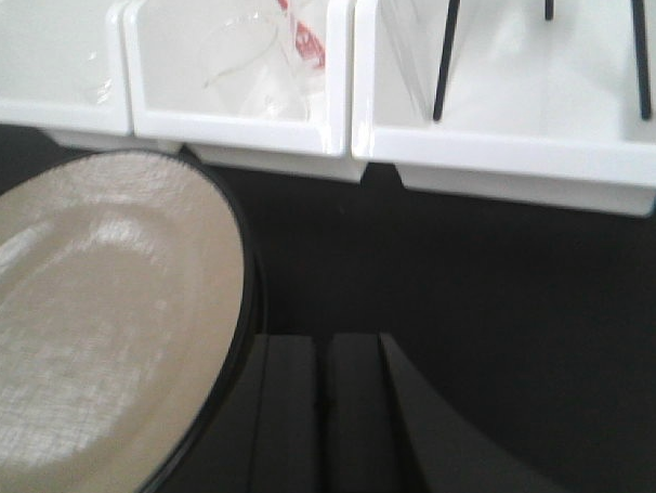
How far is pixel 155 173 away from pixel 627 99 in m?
0.273

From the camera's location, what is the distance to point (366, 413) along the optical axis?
0.088m

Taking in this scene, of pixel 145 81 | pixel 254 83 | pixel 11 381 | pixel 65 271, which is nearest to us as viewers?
pixel 11 381

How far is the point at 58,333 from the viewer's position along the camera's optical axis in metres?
0.279

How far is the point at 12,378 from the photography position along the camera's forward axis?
0.889 feet

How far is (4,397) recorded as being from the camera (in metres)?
0.266

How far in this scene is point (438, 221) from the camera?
31.5cm

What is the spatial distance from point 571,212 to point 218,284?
7.48 inches

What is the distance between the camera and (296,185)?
1.183 ft

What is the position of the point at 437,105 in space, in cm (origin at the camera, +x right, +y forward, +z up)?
(7.1, 34.5, 9.1)

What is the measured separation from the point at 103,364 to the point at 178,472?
0.694ft

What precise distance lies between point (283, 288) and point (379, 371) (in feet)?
0.736

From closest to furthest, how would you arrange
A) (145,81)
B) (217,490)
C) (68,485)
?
(217,490), (68,485), (145,81)

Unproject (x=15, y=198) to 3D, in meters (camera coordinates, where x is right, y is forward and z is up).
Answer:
(-0.178, 0.307, 0.027)

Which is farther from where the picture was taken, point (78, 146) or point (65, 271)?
point (78, 146)

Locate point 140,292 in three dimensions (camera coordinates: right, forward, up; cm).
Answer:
(-9.7, 27.8, -2.4)

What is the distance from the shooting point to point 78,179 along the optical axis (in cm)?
30.8

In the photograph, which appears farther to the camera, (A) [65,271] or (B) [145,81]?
(B) [145,81]

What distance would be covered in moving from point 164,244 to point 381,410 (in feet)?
0.728

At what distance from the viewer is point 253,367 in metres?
0.098

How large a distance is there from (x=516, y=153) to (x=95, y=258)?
0.227 metres

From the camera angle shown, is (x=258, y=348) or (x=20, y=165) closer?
(x=258, y=348)

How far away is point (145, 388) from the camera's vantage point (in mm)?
245
